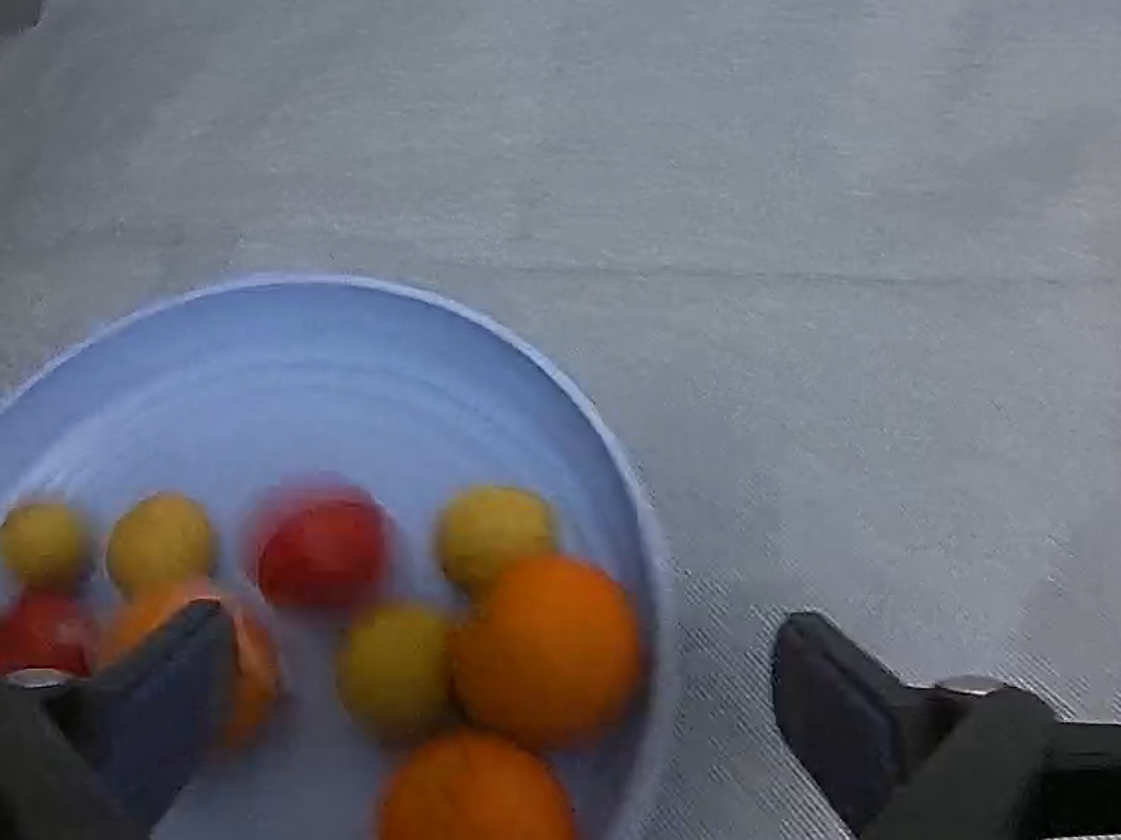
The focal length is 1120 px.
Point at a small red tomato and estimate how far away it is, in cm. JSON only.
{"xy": [323, 538], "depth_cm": 24.3}
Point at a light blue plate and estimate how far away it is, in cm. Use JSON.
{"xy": [232, 390], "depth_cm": 28.4}
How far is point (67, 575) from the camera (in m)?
0.26
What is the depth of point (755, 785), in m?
0.21
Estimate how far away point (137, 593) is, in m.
0.24
